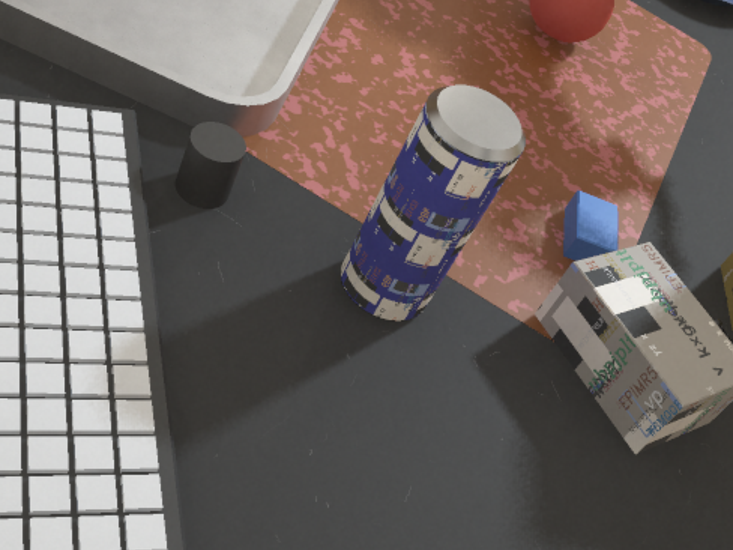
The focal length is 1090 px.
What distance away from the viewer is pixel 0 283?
0.510 m

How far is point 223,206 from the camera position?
0.616m

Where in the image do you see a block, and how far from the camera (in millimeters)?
(589, 227), 689 millimeters

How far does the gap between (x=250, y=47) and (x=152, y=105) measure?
0.318 feet

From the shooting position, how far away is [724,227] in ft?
2.555

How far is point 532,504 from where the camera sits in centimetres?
55.7

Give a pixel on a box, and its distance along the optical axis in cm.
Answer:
(643, 344), 58.8 cm

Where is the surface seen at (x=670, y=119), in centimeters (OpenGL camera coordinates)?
(23.9, 12.2, -84.8)

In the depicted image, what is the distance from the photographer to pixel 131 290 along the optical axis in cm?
53.3

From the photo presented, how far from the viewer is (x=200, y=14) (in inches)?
28.24

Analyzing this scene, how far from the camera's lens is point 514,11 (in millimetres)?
870

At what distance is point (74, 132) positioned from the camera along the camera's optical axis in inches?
23.16

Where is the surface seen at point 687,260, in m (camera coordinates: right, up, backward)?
(0.219, 0.010, -0.737)
